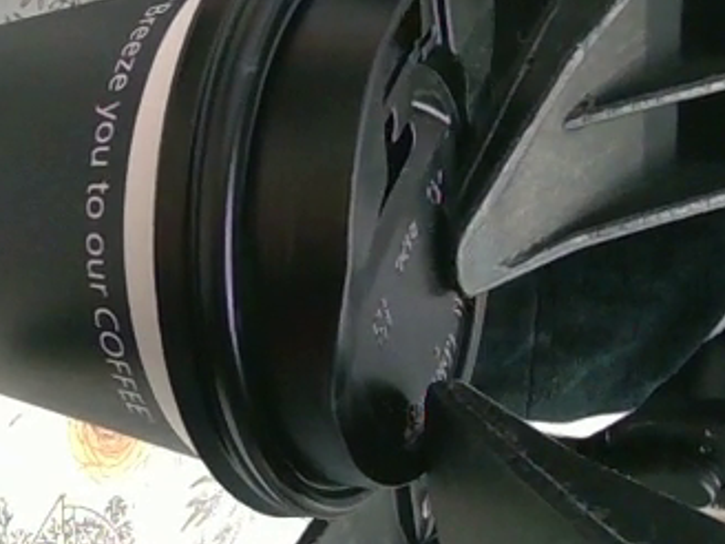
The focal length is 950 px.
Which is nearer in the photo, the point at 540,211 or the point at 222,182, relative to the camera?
the point at 222,182

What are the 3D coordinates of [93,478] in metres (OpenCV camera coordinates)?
(-0.075, 0.058, 0.257)

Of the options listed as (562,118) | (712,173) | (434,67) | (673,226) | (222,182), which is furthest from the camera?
(673,226)

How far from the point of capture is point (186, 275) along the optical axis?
0.11m

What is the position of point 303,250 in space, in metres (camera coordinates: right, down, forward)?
(-0.007, -0.002, 0.108)

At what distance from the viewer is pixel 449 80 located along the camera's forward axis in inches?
5.44

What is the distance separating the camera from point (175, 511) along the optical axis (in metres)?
0.29

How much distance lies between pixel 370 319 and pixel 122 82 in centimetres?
4.3

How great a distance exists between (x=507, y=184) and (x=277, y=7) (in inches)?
2.39

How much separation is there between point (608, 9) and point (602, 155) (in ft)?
0.09

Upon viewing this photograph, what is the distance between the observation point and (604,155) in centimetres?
17.7

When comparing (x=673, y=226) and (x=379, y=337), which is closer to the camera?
(x=379, y=337)

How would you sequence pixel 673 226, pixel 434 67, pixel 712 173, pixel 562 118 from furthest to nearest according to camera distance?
pixel 673 226, pixel 712 173, pixel 562 118, pixel 434 67

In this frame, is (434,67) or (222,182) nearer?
(222,182)

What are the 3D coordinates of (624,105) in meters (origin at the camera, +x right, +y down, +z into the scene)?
(0.045, -0.029, 0.175)

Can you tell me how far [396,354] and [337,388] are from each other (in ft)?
0.07

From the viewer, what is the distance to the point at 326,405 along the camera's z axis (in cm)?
11.4

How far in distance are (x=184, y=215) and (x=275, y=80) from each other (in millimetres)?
19

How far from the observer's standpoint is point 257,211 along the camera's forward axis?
0.11m

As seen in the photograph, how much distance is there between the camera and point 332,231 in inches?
4.21

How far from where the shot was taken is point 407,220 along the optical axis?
13.1 centimetres

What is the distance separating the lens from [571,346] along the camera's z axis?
396 mm
